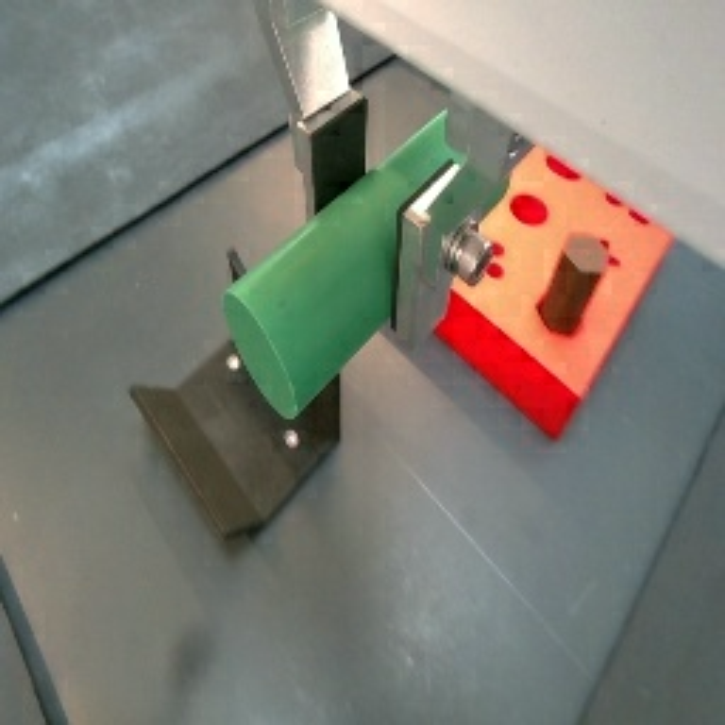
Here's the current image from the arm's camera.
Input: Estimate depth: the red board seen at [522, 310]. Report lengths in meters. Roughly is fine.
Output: ~0.35 m
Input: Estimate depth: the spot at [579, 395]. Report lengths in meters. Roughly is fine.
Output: ~0.32 m
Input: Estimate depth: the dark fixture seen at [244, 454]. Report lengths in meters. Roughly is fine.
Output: ~0.34 m
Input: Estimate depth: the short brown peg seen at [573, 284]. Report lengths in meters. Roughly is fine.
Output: ~0.31 m
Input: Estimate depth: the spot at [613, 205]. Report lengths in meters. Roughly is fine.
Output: ~0.42 m
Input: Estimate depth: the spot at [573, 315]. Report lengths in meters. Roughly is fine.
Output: ~0.33 m
